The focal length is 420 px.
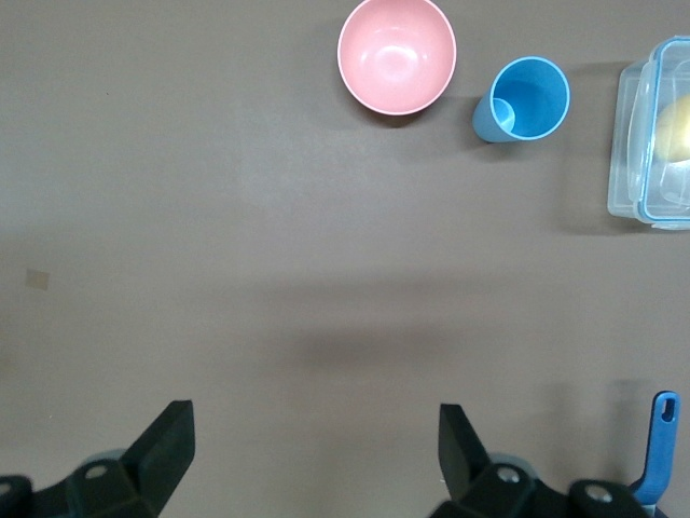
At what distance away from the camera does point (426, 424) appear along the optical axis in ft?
1.915

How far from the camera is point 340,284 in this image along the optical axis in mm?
558

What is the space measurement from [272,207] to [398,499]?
0.450 m

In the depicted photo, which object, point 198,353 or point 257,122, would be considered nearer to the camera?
point 257,122

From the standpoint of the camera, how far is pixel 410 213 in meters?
0.548

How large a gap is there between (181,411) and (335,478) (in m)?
0.524

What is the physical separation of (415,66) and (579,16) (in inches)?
8.66

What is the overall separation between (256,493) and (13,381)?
36.9cm

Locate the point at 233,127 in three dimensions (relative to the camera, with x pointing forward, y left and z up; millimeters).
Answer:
(532, 146, 170)

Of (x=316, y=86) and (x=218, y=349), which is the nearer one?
(x=316, y=86)

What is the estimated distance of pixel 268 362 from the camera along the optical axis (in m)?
0.569

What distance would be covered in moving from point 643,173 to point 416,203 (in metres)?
0.260

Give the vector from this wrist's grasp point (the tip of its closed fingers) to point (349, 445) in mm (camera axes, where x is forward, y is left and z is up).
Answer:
(422, -14, -200)

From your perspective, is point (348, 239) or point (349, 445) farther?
point (349, 445)

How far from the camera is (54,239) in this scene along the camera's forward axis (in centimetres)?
54.6

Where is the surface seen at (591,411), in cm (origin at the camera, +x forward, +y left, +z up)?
(58.5, -34.4, -21.3)

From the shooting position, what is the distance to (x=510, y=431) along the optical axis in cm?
58.6

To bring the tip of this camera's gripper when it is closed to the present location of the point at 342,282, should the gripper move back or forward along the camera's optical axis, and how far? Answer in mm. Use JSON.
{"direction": "forward", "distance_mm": 394}

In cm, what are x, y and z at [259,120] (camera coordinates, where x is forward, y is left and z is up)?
(53.1, 11.3, 17.9)

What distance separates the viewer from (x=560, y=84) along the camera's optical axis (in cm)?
43.3

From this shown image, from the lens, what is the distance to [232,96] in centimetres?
52.7

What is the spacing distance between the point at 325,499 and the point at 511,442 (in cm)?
27.8

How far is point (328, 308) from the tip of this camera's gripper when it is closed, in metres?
0.398

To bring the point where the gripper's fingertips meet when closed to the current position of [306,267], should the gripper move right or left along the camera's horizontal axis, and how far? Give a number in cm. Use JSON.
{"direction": "left", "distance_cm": 4.4}

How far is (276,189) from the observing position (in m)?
0.542
